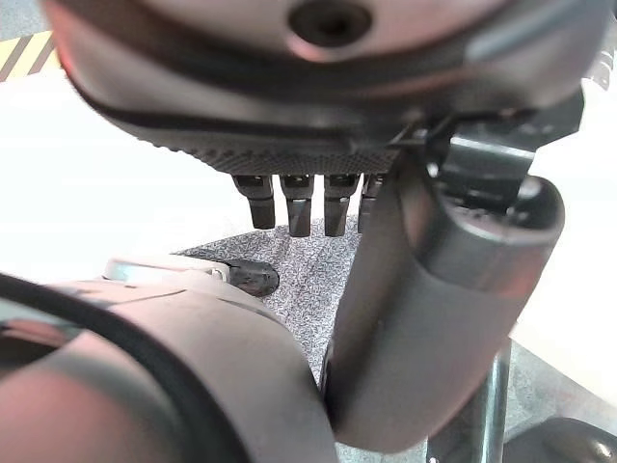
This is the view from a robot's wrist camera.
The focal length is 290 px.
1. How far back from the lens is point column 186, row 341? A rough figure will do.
8cm.
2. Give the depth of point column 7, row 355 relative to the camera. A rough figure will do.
7cm.
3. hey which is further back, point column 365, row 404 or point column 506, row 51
Point column 365, row 404.
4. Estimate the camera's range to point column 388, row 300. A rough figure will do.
7cm.
